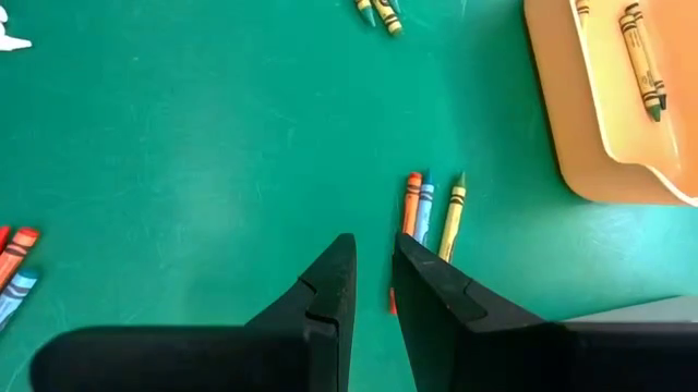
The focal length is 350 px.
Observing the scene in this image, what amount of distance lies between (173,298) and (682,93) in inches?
15.79

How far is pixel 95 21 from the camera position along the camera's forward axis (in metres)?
0.212

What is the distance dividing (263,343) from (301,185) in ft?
0.631

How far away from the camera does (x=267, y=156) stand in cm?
22.3

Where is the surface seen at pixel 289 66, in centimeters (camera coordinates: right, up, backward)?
(-3.8, 8.3, -23.4)

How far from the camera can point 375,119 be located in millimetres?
241

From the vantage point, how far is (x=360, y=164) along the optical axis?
0.234 meters

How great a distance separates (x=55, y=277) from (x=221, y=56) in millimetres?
159

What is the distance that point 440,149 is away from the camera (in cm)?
24.8

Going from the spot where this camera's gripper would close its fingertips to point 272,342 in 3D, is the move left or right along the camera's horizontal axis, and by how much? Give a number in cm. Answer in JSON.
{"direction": "left", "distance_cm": 1.8}

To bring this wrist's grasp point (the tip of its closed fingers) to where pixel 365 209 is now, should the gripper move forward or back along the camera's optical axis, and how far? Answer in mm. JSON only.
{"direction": "forward", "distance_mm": 122}

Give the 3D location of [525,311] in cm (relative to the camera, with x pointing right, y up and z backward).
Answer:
(3.2, -2.2, -6.4)

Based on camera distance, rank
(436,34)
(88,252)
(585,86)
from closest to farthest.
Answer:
1. (88,252)
2. (585,86)
3. (436,34)

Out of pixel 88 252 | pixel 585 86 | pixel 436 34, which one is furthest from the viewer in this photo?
pixel 436 34

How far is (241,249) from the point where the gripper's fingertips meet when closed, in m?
0.127

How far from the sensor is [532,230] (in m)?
0.254

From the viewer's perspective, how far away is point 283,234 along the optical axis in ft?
0.715

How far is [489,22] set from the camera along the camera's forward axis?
27.2 cm

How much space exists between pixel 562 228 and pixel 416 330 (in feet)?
0.736

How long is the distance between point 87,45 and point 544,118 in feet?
1.028

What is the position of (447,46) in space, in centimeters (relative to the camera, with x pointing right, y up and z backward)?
(7.4, 10.9, -26.1)

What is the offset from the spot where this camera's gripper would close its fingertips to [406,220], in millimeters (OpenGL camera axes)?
(28, 1, -121)

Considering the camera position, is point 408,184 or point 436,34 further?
point 436,34

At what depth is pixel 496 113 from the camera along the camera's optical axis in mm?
261

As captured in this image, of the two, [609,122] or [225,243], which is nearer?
[225,243]

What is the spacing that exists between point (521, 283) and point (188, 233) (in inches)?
8.74

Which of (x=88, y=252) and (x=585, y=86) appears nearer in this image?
(x=88, y=252)
